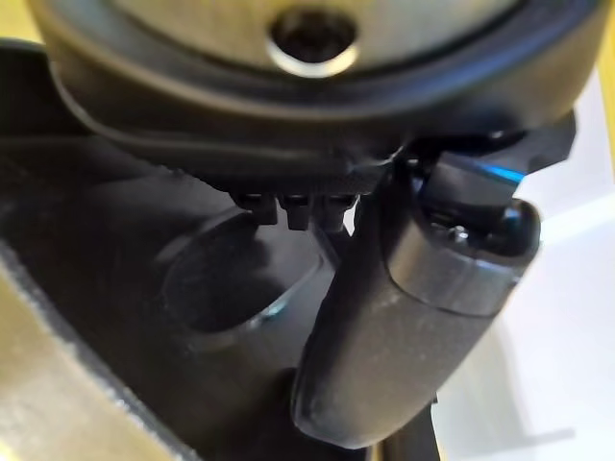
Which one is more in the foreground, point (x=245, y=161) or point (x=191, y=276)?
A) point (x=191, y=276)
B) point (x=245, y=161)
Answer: B)
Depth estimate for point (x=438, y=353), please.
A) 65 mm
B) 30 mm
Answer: A)
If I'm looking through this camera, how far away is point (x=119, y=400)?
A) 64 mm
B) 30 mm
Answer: A)
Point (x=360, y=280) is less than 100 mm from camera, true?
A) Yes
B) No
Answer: A)
